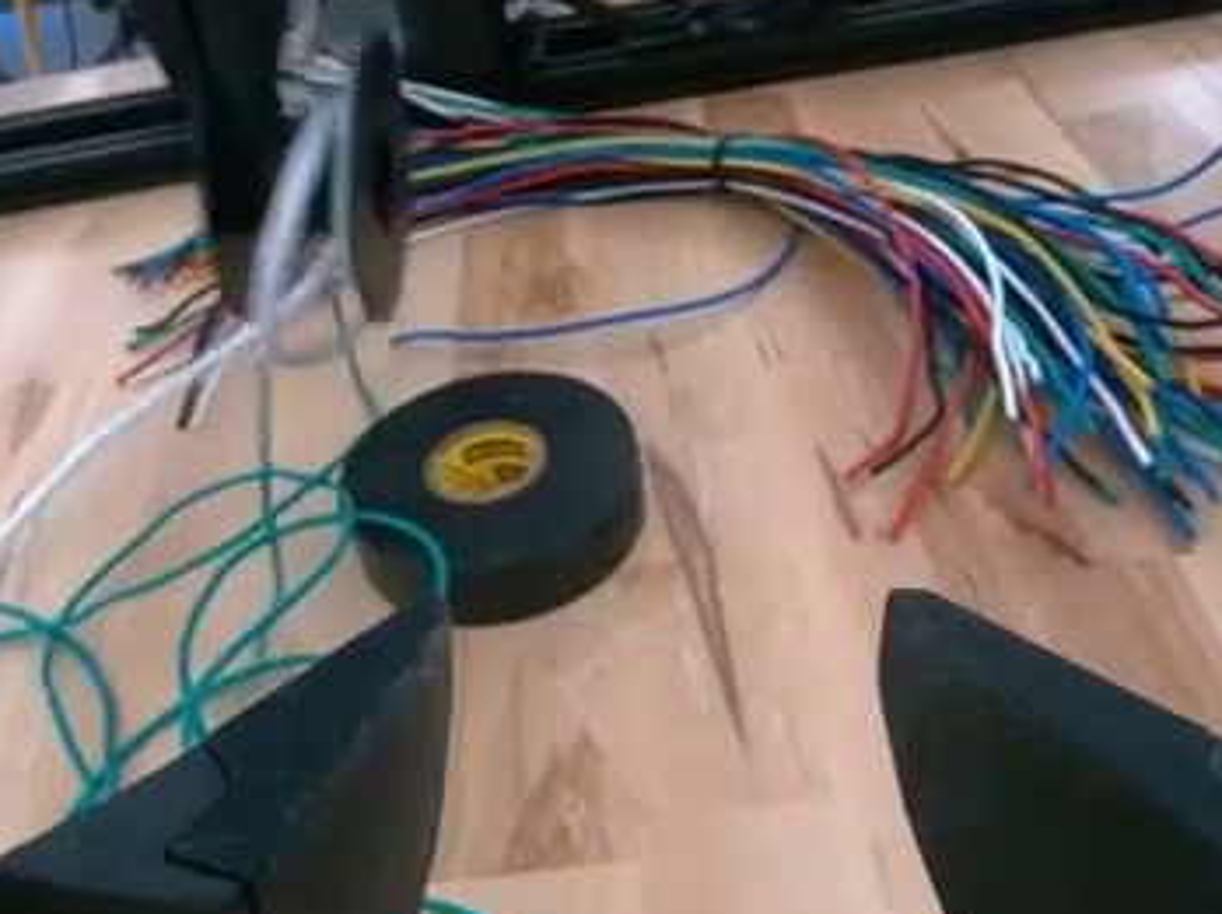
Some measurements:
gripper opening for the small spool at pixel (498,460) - 5.7 centimeters
